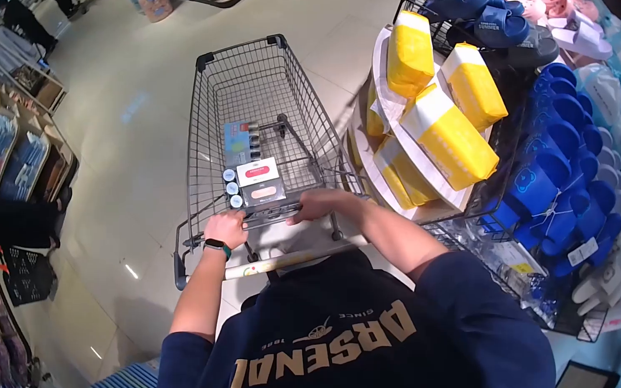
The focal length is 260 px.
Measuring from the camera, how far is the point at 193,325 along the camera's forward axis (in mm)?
335

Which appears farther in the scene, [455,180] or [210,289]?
[455,180]

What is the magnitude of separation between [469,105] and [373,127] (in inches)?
14.32

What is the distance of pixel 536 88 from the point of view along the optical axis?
397 millimetres

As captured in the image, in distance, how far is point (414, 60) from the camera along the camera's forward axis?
468 mm

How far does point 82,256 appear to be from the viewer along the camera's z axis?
1.239 meters

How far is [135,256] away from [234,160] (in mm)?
993

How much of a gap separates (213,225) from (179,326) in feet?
0.844

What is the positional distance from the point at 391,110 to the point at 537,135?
33.9 cm

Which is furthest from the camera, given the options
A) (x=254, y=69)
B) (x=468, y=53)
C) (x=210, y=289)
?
(x=254, y=69)

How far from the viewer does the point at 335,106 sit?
160.2cm

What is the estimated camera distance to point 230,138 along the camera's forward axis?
1036 millimetres

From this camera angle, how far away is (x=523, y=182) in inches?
14.05

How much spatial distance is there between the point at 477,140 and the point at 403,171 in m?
0.254

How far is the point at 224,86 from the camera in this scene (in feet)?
3.374

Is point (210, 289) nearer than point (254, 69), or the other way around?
point (210, 289)

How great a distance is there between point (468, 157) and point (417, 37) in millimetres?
308

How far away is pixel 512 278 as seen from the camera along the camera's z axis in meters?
0.659

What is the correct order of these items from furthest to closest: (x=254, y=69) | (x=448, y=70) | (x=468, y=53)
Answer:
1. (x=254, y=69)
2. (x=448, y=70)
3. (x=468, y=53)

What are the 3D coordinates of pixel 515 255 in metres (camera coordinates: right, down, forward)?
(0.467, 0.138, 0.432)

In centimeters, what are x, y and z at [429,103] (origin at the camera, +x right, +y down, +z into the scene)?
(23.2, -17.6, 44.2)

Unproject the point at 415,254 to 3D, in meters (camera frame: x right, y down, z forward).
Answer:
(0.172, 0.099, 0.387)

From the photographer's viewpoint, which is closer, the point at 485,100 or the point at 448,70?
the point at 485,100
